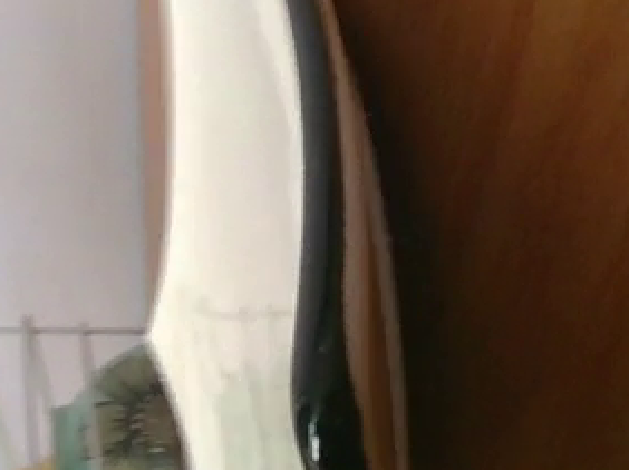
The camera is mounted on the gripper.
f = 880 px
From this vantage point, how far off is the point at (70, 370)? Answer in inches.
31.1 in.
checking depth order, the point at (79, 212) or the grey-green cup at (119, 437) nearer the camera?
The grey-green cup at (119, 437).
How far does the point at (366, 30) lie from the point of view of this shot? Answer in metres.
0.150 m.
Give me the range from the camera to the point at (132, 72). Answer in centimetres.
55.2 cm.
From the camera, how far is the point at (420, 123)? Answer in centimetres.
13.2 cm.
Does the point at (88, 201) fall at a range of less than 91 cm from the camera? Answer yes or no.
Yes.
